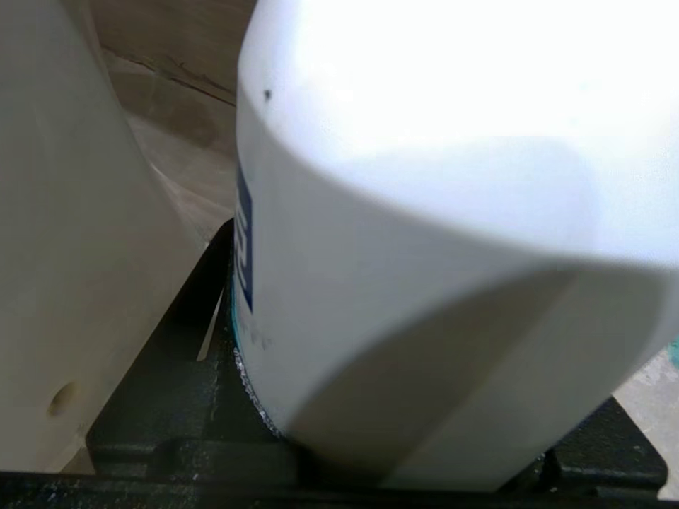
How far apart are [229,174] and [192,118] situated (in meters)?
0.09

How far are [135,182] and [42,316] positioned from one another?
0.07m

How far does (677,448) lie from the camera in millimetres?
291

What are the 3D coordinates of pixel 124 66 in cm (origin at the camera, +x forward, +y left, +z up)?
(45.6, 22.3, 19.6)

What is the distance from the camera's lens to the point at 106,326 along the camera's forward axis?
222mm

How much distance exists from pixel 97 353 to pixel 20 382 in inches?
1.76

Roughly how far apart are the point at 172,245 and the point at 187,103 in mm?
230

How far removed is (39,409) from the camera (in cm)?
19.3

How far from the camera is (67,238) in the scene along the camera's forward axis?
17.9cm

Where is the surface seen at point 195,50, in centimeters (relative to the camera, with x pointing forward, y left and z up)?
(41.3, 13.4, 19.0)

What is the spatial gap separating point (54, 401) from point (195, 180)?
21.5 centimetres

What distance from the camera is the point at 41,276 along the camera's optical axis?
0.17 meters

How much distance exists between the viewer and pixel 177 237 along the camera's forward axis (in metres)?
0.26

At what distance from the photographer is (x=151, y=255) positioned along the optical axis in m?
0.24

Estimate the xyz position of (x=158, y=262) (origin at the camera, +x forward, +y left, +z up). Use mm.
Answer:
(251, 103, -4)

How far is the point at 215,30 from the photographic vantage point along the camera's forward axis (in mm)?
387

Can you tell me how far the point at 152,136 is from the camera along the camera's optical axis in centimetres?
39.7

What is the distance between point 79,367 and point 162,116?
278 mm
